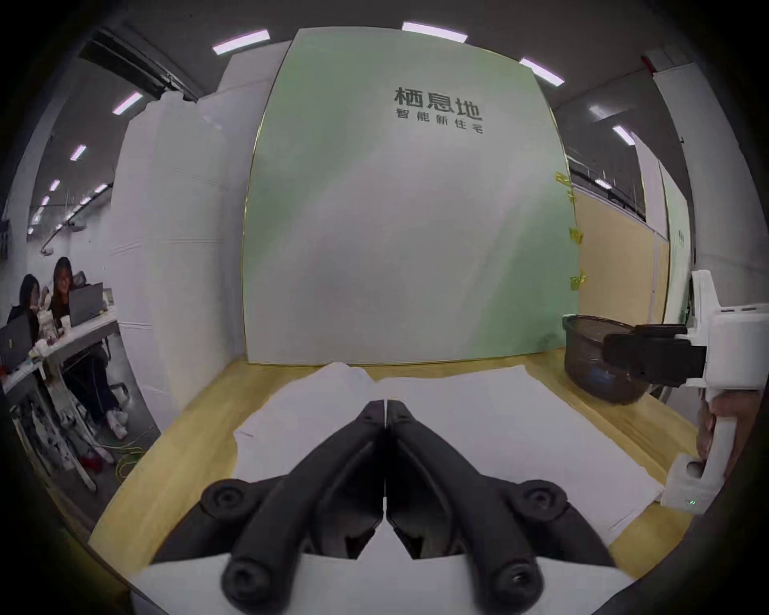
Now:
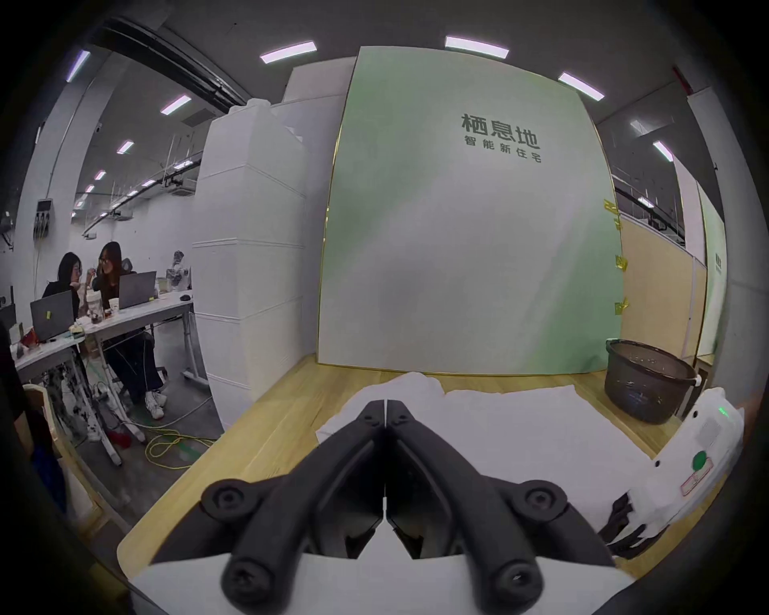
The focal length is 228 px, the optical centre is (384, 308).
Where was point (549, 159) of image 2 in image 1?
[493, 130]
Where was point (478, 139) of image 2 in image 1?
[412, 111]
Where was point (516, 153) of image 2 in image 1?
[455, 125]
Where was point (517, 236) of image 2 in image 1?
[455, 212]
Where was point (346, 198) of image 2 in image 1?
[266, 185]
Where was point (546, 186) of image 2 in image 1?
[488, 159]
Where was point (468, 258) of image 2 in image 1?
[399, 238]
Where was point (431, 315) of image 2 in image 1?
[362, 303]
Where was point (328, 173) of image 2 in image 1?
[247, 160]
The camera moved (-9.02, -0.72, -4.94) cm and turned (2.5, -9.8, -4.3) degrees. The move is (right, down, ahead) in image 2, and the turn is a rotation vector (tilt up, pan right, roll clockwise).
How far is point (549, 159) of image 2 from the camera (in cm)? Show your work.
Match in image 1: (493, 130)
Lens distortion: too large to triangulate
Depth ≈ 56.5 cm
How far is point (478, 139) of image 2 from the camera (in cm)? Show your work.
Match in image 1: (412, 111)
Lens distortion: too large to triangulate
Depth ≈ 57.5 cm
